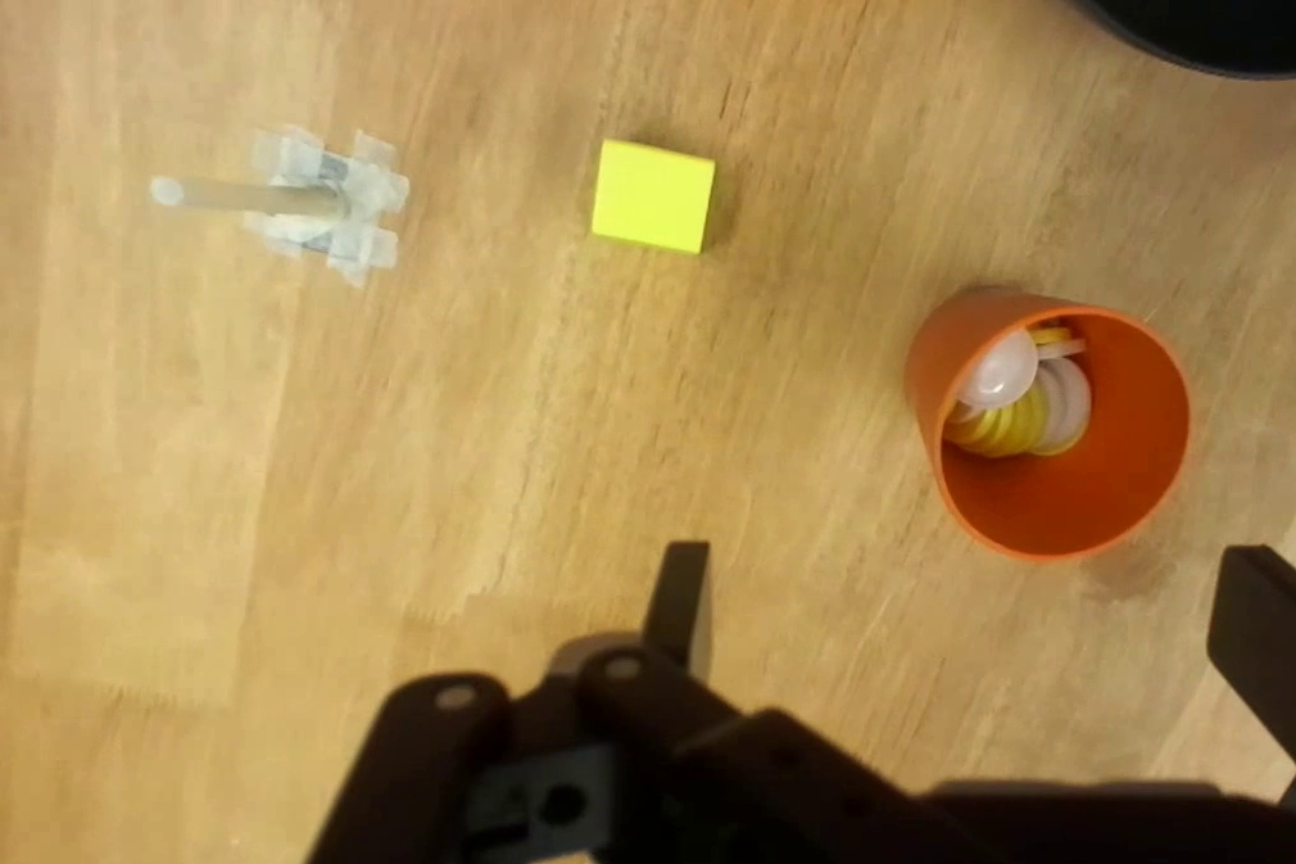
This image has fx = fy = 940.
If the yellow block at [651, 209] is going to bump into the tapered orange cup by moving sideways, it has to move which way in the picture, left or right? Right
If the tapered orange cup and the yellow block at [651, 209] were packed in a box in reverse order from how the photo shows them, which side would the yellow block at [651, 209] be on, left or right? Right
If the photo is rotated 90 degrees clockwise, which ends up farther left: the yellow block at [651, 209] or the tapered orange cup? The tapered orange cup
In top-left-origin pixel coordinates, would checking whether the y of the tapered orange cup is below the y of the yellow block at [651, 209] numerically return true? No
